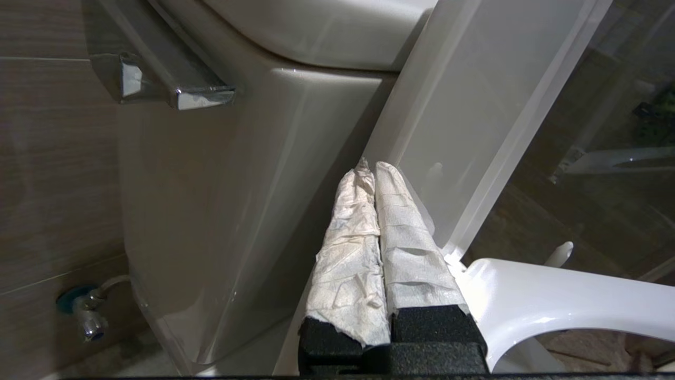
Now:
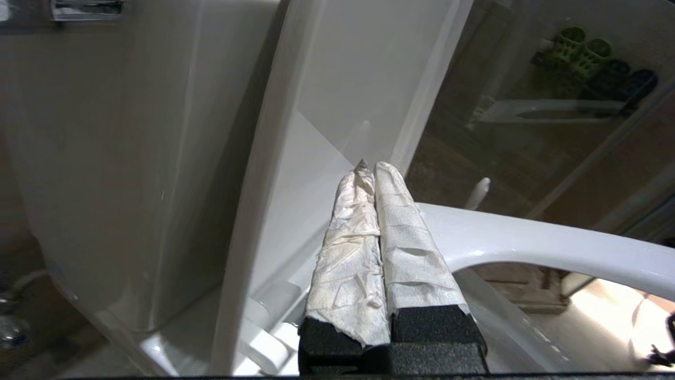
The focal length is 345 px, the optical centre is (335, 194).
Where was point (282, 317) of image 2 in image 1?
hidden
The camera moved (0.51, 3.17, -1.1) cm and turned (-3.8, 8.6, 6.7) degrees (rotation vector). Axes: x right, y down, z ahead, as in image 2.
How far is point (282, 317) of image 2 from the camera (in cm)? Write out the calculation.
Same point in image 1: hidden, so can't triangulate
Depth by eye: about 33.8 cm
